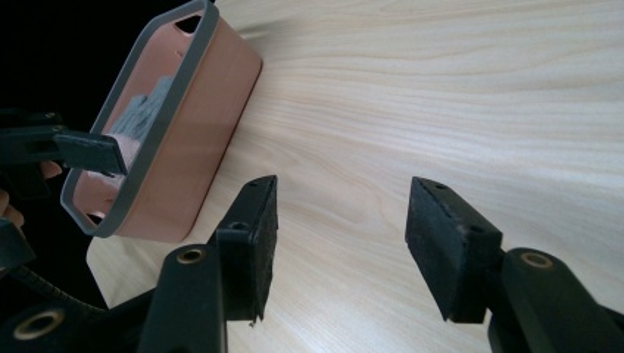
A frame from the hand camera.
Query: What's the camera depth reading for the spot at (x=358, y=337)? Answer in mm.
Result: From where the picture was taken, the spot at (x=358, y=337) is about 201 millimeters away.
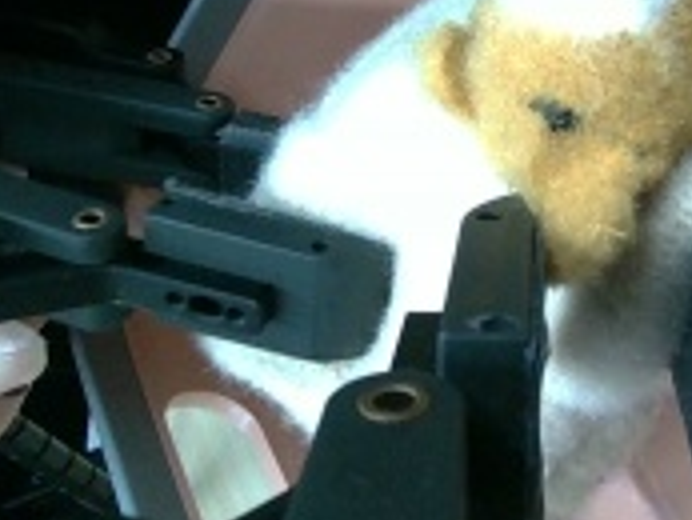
Query: What's the camera depth reading for the spot at (x=330, y=374)? Answer in mm.
Result: From where the picture was taken, the spot at (x=330, y=374) is about 159 millimeters away.
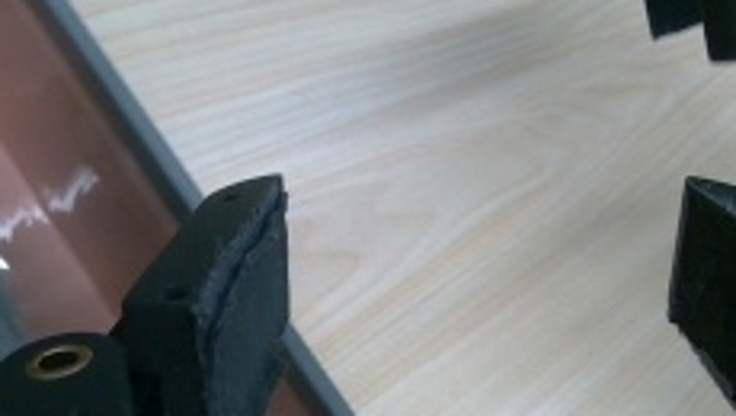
Query: What's the camera depth reading for the spot at (x=376, y=152)? Answer in mm.
Result: From where the picture was taken, the spot at (x=376, y=152) is about 301 millimeters away.
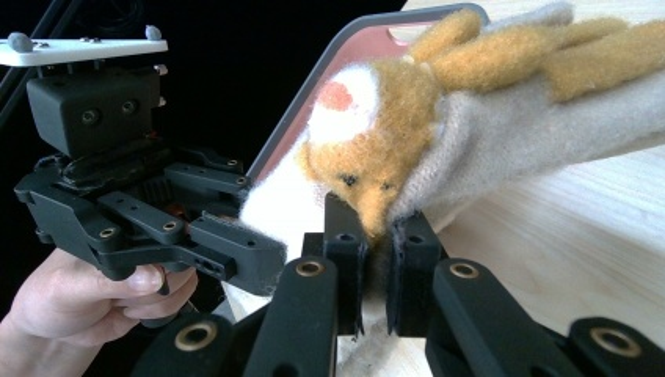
Query: What's the camera depth reading for the spot at (x=265, y=220)? Answer in mm.
Result: From where the picture was taken, the spot at (x=265, y=220) is about 129 millimeters away.
